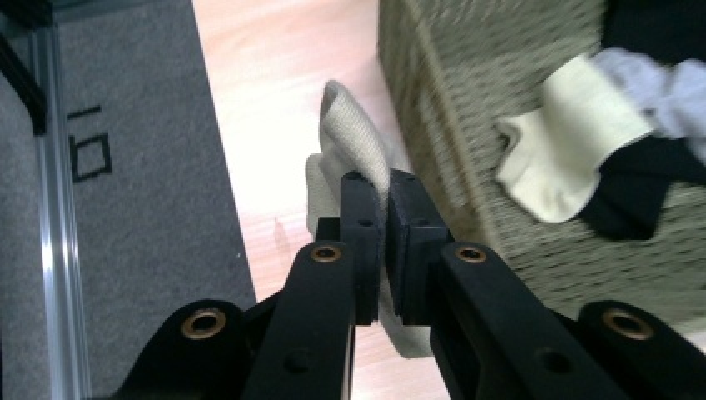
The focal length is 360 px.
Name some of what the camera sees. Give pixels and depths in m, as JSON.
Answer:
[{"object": "woven basket", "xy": [433, 100], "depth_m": 0.206}, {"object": "cream sock", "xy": [568, 137], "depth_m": 0.271}, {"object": "pale beige sock", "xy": [355, 140], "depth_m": 0.115}, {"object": "light grey sock", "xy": [658, 85], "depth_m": 0.299}]

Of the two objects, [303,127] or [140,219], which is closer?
[303,127]

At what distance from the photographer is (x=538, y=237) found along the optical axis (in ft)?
0.936

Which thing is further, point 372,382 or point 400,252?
point 372,382

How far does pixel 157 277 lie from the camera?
920 mm

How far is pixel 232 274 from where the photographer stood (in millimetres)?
915

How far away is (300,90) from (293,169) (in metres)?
0.073

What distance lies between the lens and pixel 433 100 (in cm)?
20.6

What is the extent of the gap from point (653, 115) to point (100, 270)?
112.7 cm

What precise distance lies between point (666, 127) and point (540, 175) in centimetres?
10.0

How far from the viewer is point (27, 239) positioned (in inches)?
36.43

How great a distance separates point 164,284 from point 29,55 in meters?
0.802

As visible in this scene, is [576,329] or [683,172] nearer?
[576,329]

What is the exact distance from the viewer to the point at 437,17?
12.09 inches

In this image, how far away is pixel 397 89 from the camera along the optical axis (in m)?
0.290

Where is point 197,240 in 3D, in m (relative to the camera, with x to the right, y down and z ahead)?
(-0.404, 0.105, 0.935)

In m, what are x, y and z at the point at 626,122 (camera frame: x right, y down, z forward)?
(0.191, -0.054, 0.250)

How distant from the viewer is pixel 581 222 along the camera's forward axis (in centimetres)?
28.6
